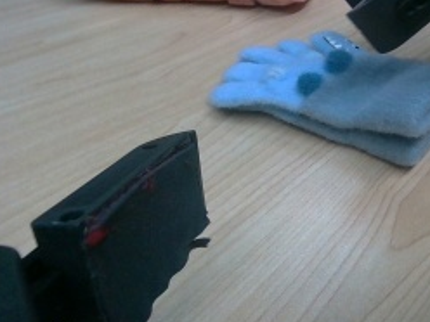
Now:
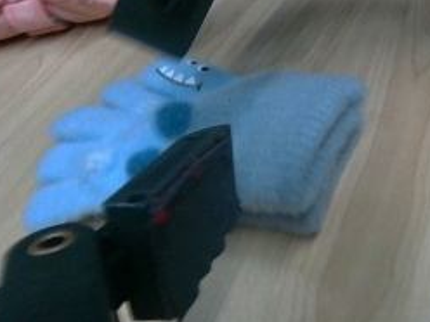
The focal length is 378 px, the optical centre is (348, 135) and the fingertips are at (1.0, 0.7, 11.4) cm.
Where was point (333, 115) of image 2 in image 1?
out of view
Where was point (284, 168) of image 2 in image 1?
[411, 102]
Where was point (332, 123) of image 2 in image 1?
out of view
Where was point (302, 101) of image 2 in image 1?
out of view
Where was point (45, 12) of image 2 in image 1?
out of view
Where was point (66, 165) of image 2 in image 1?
[249, 73]
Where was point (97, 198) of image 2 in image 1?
[268, 94]
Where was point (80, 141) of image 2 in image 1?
[261, 62]
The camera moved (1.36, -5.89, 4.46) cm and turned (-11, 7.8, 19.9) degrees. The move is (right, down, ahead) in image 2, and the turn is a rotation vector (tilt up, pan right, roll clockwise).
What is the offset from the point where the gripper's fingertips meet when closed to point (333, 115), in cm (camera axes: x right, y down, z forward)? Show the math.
In image 1: out of view, so can't triangulate
Estimated depth ≈ 13.6 cm
Right of the camera = (x − centre x) × depth ÷ focal length = (333 − 348) × 13.6 ÷ 378 = -0.5 cm
Down from the camera = (y − centre y) × depth ÷ focal length = (115 − 135) × 13.6 ÷ 378 = -0.7 cm
Offset = (right, down, depth) − fingertips = (-0.5, -0.7, 13.6) − (1.0, 0.7, 11.4) = (-1.5, -1.4, 2.2) cm
Would the fingertips close on that exact spot? no
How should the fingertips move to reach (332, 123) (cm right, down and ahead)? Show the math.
In image 1: out of view, so can't triangulate
Estimated depth ≈ 13.7 cm
Right of the camera = (x − centre x) × depth ÷ focal length = (332 − 348) × 13.7 ÷ 378 = -0.6 cm
Down from the camera = (y − centre y) × depth ÷ focal length = (123 − 135) × 13.7 ÷ 378 = -0.4 cm
Offset = (right, down, depth) − fingertips = (-0.6, -0.4, 13.7) − (1.0, 0.7, 11.4) = (-1.6, -1.1, 2.3) cm
Would the fingertips close on that exact spot? no
